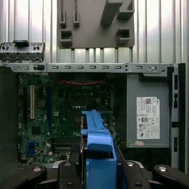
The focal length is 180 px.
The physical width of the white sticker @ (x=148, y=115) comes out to 43 millimeters.
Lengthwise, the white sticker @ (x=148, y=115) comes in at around 78 millimeters.
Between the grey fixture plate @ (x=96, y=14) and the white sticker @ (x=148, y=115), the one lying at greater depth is the grey fixture plate.
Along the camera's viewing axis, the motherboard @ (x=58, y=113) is 465 millimeters out.
